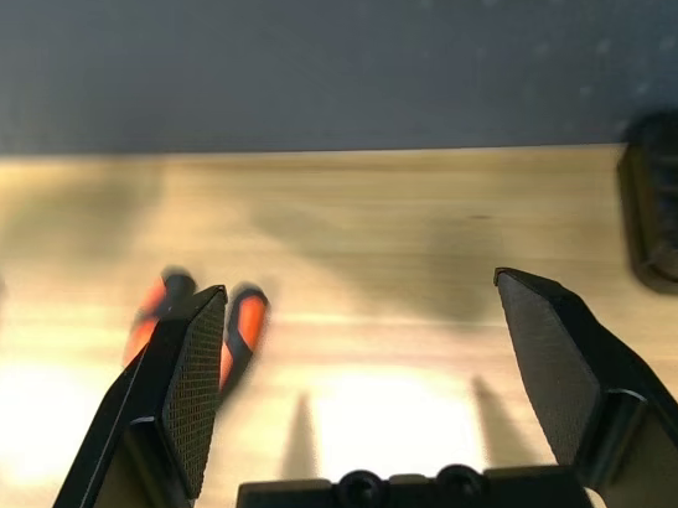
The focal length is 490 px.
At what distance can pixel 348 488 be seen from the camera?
0.209 feet

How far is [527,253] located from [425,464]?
0.120 meters

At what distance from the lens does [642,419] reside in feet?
0.250

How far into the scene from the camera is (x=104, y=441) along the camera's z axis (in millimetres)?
76

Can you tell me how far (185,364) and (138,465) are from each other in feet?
0.068

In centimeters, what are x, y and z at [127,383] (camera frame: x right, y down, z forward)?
(-3.8, 2.4, 8.7)

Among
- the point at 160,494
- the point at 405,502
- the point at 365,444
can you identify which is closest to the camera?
the point at 405,502

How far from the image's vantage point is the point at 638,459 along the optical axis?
77 millimetres

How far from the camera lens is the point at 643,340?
0.761 ft

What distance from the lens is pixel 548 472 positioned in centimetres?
6.6

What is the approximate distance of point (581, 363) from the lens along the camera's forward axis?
8.4 centimetres

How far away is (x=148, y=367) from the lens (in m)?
0.091

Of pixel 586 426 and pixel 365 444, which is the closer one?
pixel 586 426

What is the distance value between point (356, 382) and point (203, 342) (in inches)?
5.26

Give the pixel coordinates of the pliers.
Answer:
[237, 322]

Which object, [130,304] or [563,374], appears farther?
[130,304]

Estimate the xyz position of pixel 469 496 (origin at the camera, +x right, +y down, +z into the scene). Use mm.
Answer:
(17, 32, 63)

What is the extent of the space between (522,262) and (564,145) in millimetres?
81
